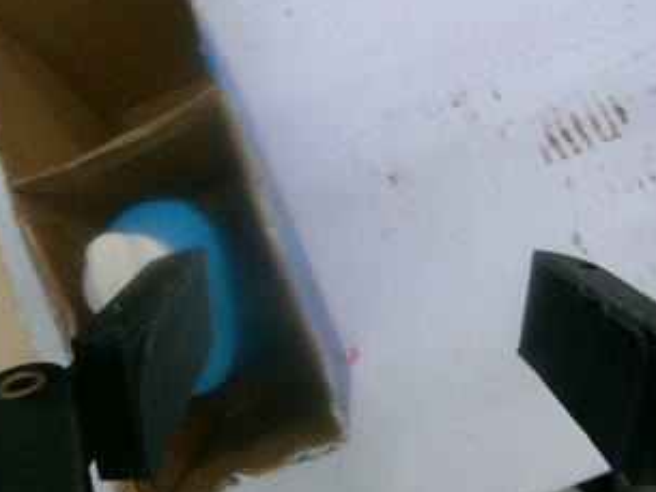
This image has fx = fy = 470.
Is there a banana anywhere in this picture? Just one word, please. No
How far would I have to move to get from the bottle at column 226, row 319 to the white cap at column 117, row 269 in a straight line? about 6 cm
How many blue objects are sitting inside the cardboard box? There is one blue object inside the box.
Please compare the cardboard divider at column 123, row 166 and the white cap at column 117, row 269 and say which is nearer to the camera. the white cap
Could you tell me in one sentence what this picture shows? Two black gripper fingers are held above a white, marked surface, with one over an open cardboard box that holds a blue object with a white part on it.
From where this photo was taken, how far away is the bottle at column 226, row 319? about 20 cm
